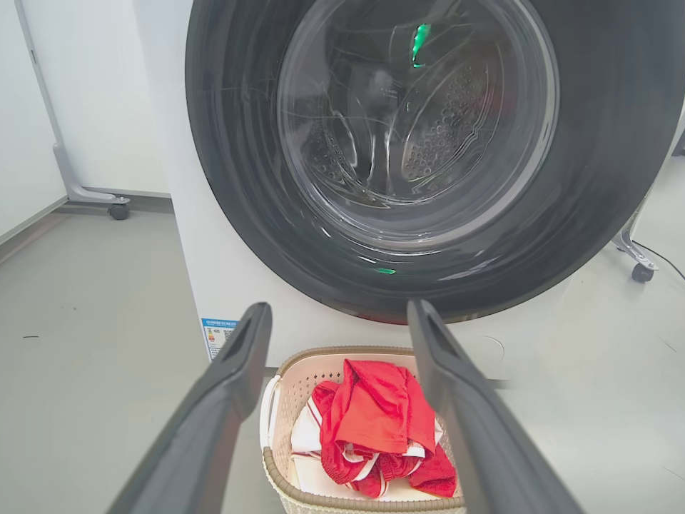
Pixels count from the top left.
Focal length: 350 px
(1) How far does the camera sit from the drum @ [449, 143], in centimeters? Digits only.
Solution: 43.0
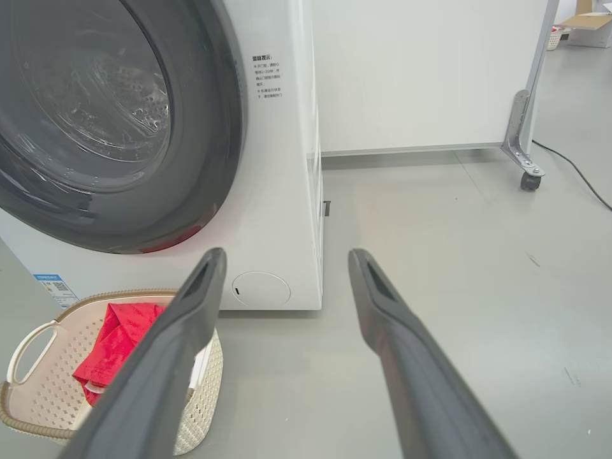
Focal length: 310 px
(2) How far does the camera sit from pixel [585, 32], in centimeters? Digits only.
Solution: 208.6
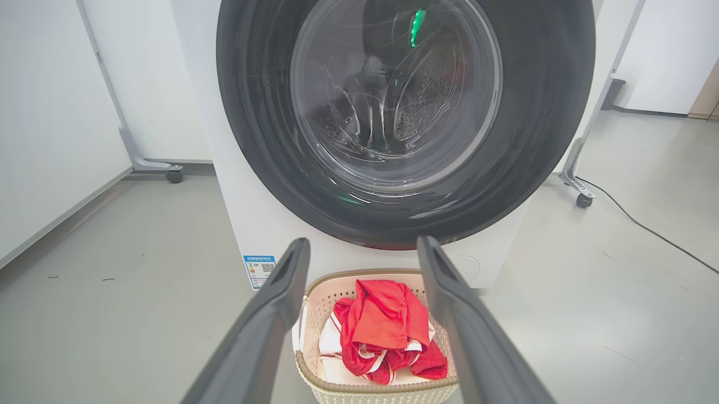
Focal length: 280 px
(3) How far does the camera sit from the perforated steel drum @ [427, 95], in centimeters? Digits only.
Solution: 42.8
